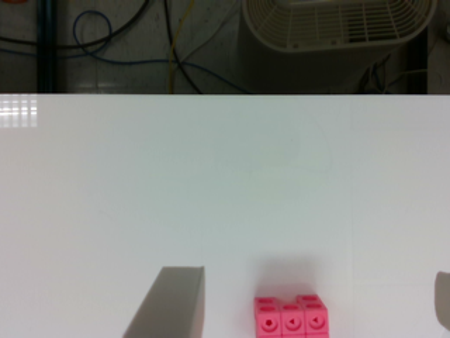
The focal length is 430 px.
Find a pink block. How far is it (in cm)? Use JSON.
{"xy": [267, 318], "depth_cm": 36.4}
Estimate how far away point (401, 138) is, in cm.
39.7
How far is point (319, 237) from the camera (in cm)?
39.9
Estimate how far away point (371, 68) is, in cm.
141.1
